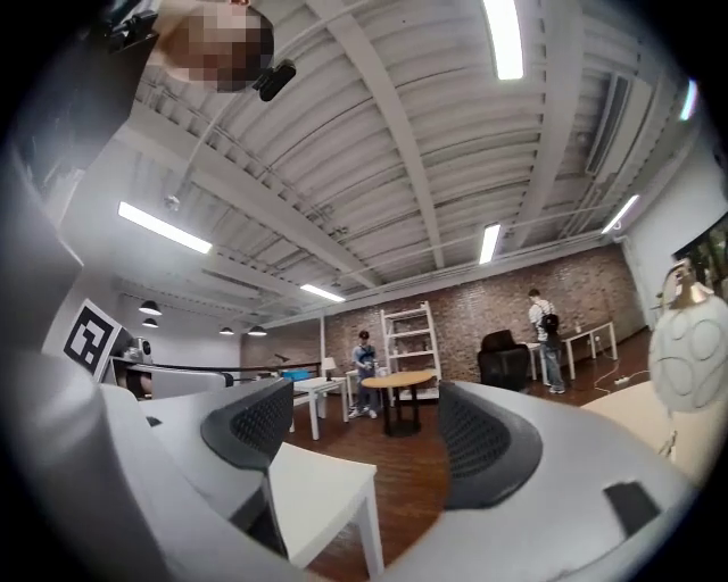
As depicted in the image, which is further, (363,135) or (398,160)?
(398,160)

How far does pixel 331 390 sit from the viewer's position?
14.291ft

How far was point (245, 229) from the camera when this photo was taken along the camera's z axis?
214.1 cm

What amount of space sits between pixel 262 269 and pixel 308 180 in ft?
7.841

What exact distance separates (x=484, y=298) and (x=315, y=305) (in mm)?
4399

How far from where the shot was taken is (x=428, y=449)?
140.8 cm

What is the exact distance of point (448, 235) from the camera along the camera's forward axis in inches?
113.65

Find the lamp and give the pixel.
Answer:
(687, 352)

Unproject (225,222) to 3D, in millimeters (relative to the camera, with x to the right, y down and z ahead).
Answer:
(-1983, -1022, 1920)

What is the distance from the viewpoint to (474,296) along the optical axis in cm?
344.9

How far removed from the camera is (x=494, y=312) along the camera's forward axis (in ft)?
10.424

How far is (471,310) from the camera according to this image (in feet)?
11.202

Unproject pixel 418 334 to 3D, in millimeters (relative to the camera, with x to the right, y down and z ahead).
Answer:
(1189, 929, 3792)

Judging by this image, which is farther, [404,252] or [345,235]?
[404,252]

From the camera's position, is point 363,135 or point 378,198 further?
point 378,198

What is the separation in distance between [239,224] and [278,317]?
4.653 meters

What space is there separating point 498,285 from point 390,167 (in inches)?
131.47

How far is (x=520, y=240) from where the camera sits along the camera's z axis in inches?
100.52
